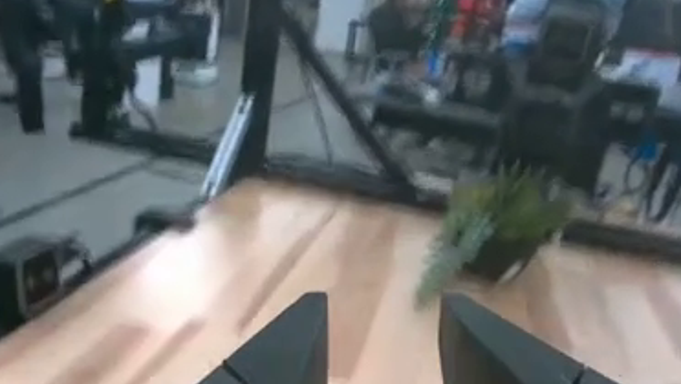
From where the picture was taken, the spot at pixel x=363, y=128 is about 77.9 cm away.
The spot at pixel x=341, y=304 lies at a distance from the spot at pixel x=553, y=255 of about 32.7 cm.
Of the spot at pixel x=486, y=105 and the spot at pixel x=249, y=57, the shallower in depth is the spot at pixel x=486, y=105.
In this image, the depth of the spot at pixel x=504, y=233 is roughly 57.7 cm.
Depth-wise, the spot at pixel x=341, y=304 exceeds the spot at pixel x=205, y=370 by 11.7 cm.
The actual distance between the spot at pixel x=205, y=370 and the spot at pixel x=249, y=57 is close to 48.4 cm.
